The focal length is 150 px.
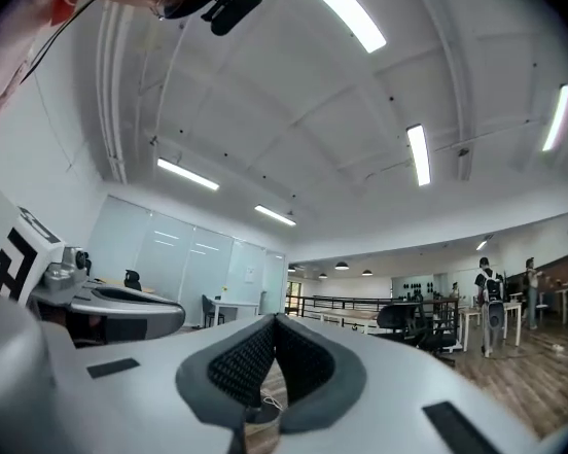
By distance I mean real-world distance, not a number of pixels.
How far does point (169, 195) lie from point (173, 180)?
407 millimetres

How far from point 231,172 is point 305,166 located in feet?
5.36

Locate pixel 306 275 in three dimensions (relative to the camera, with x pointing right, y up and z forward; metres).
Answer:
(0.838, -1.810, 5.606)

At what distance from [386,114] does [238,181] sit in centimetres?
327.9

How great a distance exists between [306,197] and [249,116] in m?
2.50

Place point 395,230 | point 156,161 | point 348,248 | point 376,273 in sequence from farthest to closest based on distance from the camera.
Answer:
point 376,273 → point 348,248 → point 395,230 → point 156,161

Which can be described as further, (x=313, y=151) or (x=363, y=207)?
(x=363, y=207)

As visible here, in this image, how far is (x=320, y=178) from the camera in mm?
3565

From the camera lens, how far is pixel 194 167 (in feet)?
10.46

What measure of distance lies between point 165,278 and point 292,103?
4.03 m

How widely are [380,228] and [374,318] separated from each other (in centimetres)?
210.5

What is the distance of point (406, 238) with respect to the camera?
9.537 feet

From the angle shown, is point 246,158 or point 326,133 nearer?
point 326,133

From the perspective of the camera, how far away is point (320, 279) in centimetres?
550.7

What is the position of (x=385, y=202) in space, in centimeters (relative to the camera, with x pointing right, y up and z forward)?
(254.6, 64.8, 352.8)

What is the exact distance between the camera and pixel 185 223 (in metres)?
3.27

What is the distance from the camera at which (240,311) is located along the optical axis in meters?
3.55

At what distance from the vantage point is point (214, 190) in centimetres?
398.1

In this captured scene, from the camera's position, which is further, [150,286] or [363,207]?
[363,207]

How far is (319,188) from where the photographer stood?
3.90 metres

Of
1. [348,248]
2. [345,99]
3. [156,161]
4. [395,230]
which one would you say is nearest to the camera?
[345,99]

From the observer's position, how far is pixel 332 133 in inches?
98.42

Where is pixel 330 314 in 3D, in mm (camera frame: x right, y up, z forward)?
(910, -1660, 2642)
